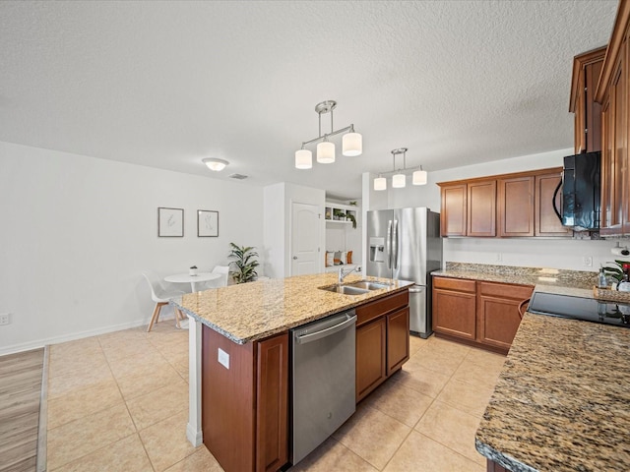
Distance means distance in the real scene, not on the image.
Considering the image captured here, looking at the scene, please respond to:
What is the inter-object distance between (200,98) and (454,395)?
10.6ft

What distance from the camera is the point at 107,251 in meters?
3.68

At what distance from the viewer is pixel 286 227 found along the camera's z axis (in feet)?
16.6

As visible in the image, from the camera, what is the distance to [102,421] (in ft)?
6.37

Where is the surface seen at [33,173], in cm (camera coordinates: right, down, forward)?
(-338, -75, 317)

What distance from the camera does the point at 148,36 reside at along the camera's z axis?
1440 millimetres

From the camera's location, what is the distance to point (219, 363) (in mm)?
1526

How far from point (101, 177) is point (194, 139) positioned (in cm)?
178

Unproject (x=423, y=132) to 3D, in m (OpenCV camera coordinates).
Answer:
(1.11, -1.06, 2.69)

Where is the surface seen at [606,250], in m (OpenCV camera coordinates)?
(3.23, 0.16, 2.92)

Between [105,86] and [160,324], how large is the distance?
3293 millimetres

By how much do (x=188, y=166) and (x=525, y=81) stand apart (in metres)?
4.00

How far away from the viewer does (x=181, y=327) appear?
3807 mm

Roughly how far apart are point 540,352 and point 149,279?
14.4ft

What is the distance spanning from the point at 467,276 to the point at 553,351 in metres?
2.36

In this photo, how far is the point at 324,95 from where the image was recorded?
6.54 ft

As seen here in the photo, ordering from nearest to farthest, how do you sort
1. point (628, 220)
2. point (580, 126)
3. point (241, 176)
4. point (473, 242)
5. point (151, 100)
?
point (628, 220) → point (580, 126) → point (151, 100) → point (473, 242) → point (241, 176)

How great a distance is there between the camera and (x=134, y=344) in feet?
10.7

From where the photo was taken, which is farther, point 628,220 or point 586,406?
point 628,220

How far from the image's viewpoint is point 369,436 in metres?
1.80

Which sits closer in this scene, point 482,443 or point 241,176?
point 482,443

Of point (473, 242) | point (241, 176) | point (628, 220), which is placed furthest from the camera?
point (241, 176)

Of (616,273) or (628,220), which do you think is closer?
(628,220)
